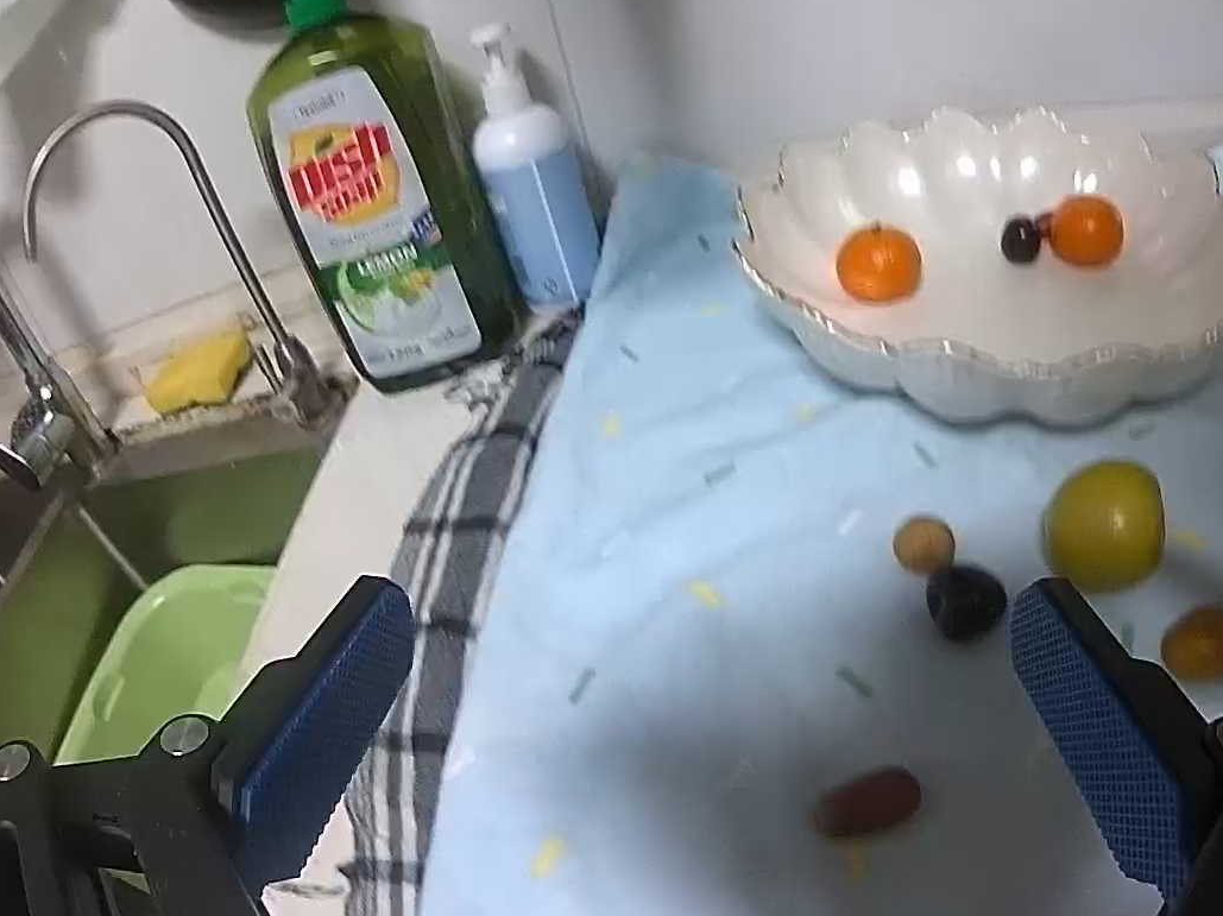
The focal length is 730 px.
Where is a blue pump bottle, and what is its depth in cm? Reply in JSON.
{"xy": [531, 207], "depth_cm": 40.9}
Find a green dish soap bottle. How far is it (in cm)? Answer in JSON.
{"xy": [371, 195], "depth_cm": 35.2}
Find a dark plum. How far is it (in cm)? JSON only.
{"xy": [965, 601], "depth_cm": 22.4}
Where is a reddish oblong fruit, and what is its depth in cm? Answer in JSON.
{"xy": [870, 800], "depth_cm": 18.4}
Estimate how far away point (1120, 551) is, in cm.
21.1
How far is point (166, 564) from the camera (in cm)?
50.7
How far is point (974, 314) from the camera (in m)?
0.373
